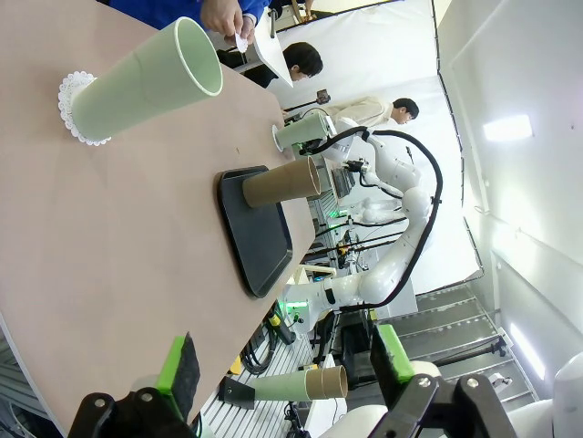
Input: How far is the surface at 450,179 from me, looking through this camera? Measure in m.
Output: 3.47 m
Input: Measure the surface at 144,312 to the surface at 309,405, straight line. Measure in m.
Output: 0.98 m
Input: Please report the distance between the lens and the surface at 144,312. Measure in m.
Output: 0.35 m
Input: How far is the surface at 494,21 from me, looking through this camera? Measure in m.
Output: 2.08 m
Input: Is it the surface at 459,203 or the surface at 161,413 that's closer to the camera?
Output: The surface at 161,413
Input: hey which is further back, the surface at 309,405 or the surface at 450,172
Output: The surface at 450,172
